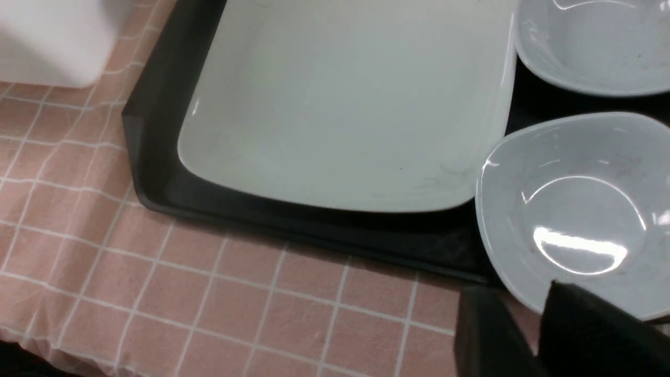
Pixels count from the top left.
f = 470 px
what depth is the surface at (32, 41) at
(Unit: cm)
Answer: 37.3 cm.
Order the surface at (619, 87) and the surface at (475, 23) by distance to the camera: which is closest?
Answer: The surface at (619, 87).
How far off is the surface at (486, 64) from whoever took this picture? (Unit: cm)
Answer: 36.0 cm.
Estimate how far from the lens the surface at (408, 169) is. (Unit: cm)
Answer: 34.3 cm.
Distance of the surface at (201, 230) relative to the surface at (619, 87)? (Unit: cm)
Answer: 31.3 cm.
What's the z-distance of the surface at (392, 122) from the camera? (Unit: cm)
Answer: 36.0 cm.
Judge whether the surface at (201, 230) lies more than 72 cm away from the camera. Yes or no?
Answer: No.
